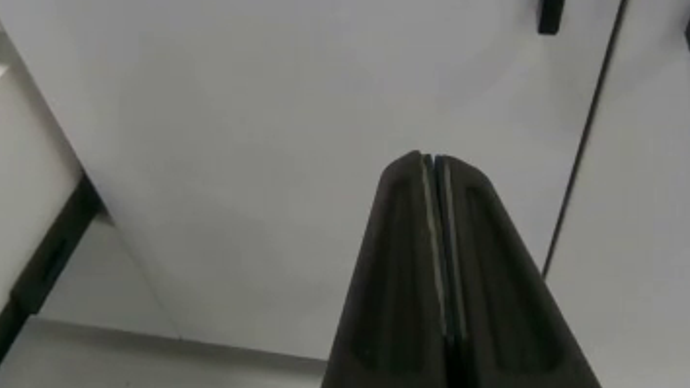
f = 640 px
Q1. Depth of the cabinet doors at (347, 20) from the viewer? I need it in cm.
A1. 37.6 cm

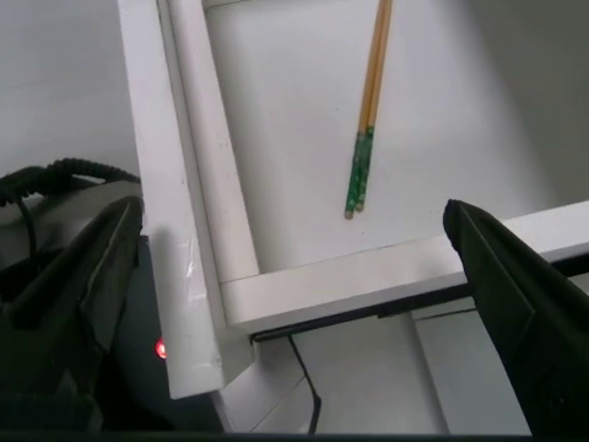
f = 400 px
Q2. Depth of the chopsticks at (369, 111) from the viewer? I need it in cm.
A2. 37.1 cm

